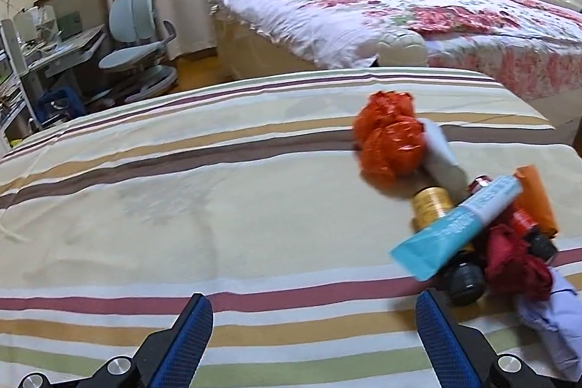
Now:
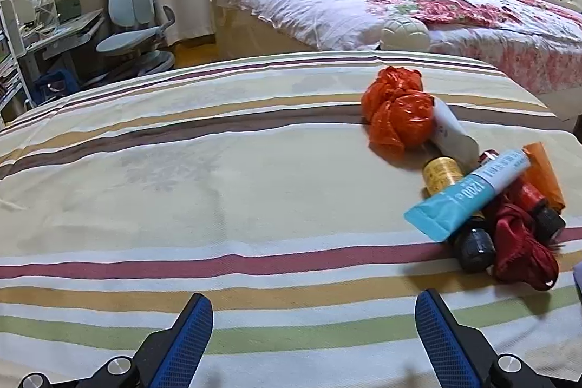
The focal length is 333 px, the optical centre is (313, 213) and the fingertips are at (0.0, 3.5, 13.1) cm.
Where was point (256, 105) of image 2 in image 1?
[249, 133]
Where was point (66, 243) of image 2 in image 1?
[69, 277]
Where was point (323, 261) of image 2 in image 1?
[311, 297]
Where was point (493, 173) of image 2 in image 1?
[482, 204]
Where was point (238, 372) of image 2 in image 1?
out of view
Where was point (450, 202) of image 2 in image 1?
[437, 238]
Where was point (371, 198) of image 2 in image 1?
[360, 231]
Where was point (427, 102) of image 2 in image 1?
[417, 129]
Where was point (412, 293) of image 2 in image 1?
[398, 328]
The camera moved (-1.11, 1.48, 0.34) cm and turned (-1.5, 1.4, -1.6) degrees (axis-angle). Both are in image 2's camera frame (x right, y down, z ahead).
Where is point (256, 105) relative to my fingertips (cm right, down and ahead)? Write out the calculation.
Same point in image 1: (249, 133)
Lens distortion: too large to triangulate
Depth ≈ 28.6 cm
Right of the camera ≈ -5.1 cm
Down from the camera ≈ -9.8 cm
From the fingertips = (right, down, depth) − fingertips = (-5.1, -9.8, 28.6) − (0.0, 3.5, 13.1) = (-5.1, -13.3, 15.5) cm
Would closing now pinch that exact spot? no
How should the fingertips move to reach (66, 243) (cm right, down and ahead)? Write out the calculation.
Same point in image 1: (69, 277)
Lens distortion: too large to triangulate
Depth ≈ 17.4 cm
Right of the camera ≈ -16.2 cm
Down from the camera ≈ 2.0 cm
From the fingertips = (right, down, depth) − fingertips = (-16.2, 2.0, 17.4) − (0.0, 3.5, 13.1) = (-16.2, -1.5, 4.3) cm
Would closing now pinch that exact spot? no
